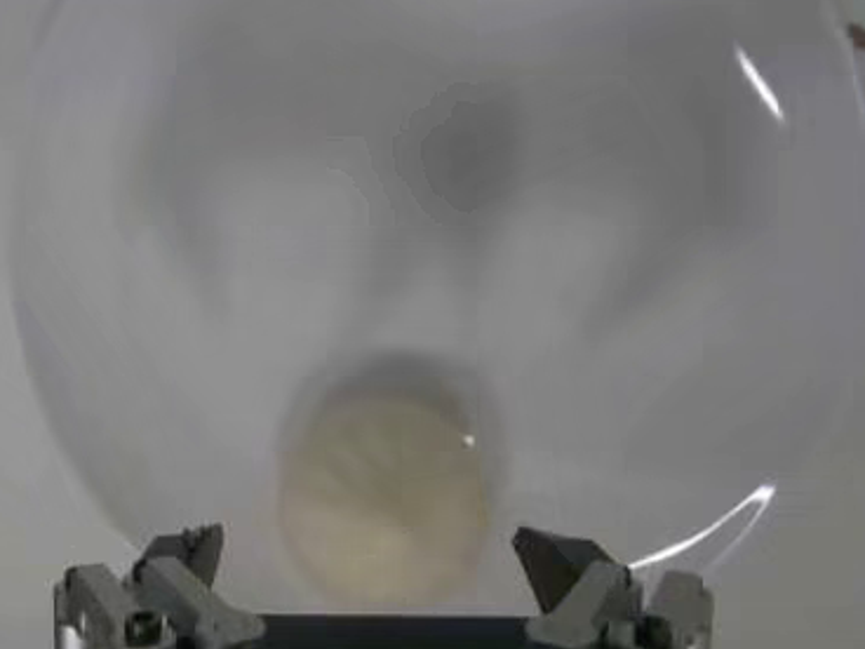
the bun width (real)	8.5 centimeters.
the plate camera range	29.8 centimeters.
